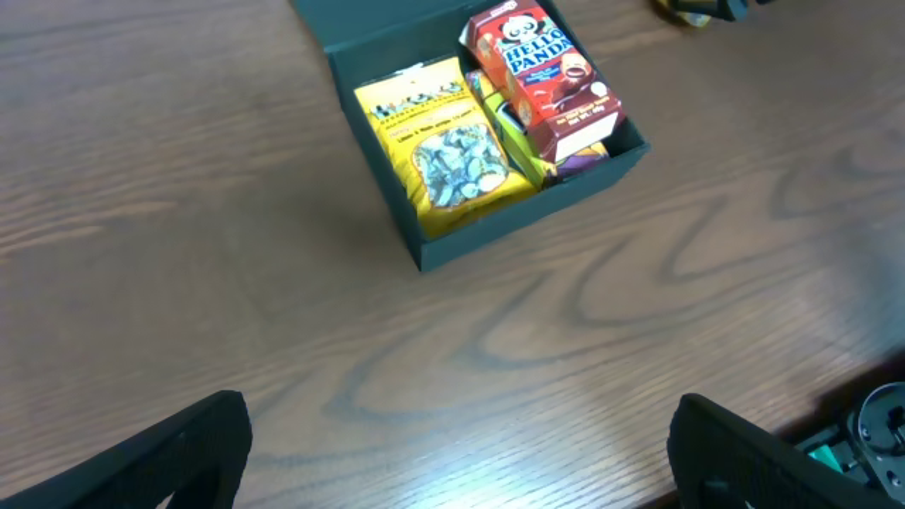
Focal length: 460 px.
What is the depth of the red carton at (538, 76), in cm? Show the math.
Real size ≈ 6.5 cm
Opposite edges: (508, 98), (577, 51)
Size in pixels = √((577 − 508)² + (98 − 51)²) = 83 px
Distance from the camera = focal length × real size / size in pixels = 460 × 6.5 / 83 = 36.0 cm
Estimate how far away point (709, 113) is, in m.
0.468
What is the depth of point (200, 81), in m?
0.438
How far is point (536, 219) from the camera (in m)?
0.419
